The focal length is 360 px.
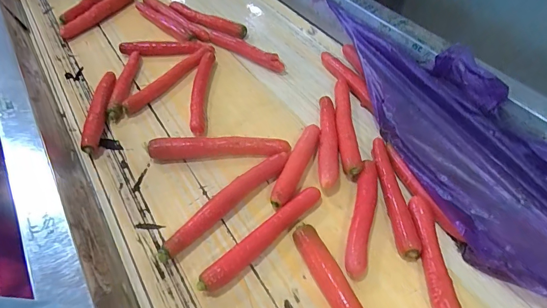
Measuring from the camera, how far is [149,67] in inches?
34.68

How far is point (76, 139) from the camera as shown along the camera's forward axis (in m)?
0.72

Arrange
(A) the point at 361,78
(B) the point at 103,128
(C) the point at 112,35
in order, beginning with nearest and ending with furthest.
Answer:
(B) the point at 103,128 → (A) the point at 361,78 → (C) the point at 112,35

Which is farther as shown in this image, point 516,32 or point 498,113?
point 516,32

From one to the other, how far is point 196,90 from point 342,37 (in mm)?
398

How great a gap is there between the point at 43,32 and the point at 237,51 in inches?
22.42

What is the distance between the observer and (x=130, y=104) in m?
0.77

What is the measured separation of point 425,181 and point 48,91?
0.80 meters

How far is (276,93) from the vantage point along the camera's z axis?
81.5cm

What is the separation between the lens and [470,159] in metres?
0.59

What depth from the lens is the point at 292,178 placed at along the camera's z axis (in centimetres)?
63.1

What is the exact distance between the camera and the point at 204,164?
0.68 m

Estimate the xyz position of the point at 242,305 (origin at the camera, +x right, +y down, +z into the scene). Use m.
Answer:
(-0.044, 0.213, 0.501)

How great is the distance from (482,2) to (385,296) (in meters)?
1.65

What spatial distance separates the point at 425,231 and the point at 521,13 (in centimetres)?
147.5

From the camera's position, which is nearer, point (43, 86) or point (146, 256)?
point (146, 256)

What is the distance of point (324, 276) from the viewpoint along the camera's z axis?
494mm

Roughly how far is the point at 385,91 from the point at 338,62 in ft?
0.56

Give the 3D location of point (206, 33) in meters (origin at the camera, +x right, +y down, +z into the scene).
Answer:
(-0.181, -0.323, 0.954)

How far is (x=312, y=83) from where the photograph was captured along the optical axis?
0.80m

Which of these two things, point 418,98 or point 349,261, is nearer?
point 349,261

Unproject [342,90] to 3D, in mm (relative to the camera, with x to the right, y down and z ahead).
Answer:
(147, -137, 763)

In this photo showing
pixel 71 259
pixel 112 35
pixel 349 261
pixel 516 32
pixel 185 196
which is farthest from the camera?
pixel 516 32
